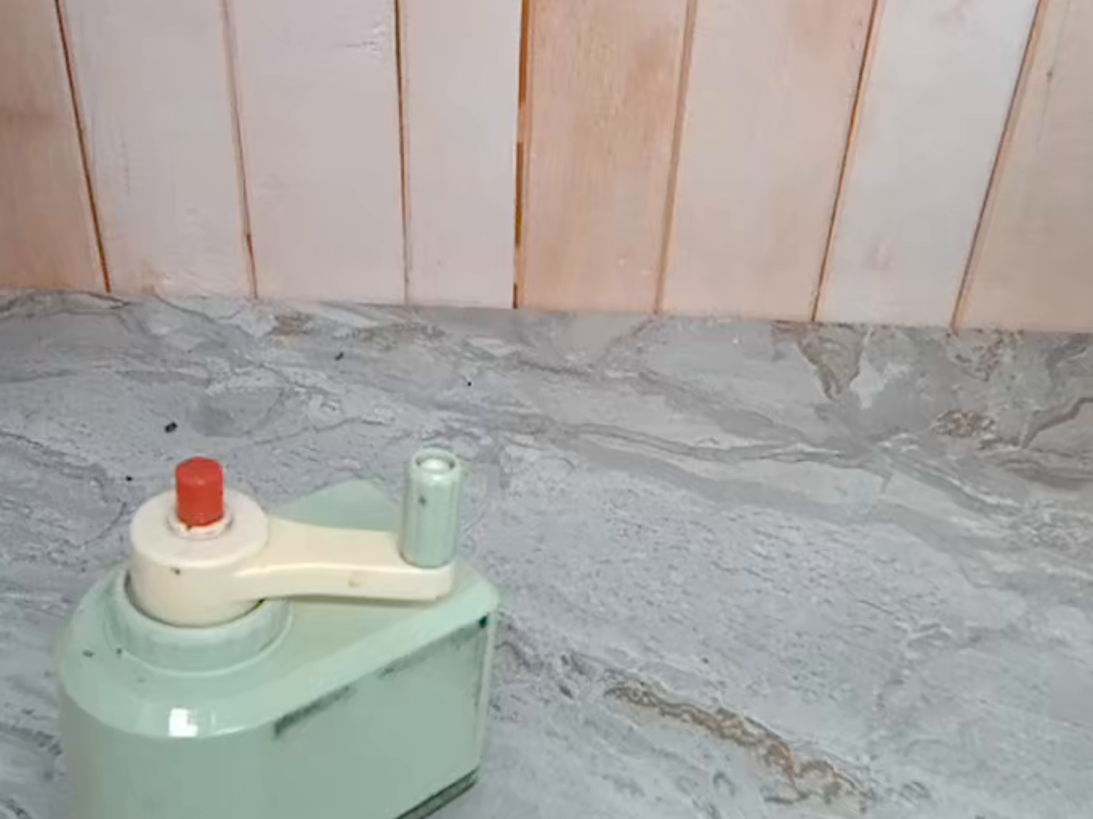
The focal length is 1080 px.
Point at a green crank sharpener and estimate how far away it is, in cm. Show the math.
Pixel: (276, 659)
Edge pixels: (60, 703), (487, 685)
Span in the image = √((487 - 60)² + (703 - 685)²) = 427 px
True span ≈ 8.7 cm
Distance from the camera = focal length × true span / span in the image = 1080 × 8.7 / 427 = 22.0 cm
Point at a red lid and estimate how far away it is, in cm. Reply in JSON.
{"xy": [202, 492], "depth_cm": 19.6}
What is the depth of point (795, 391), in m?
0.418
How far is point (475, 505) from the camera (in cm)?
35.3
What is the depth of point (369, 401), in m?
0.403
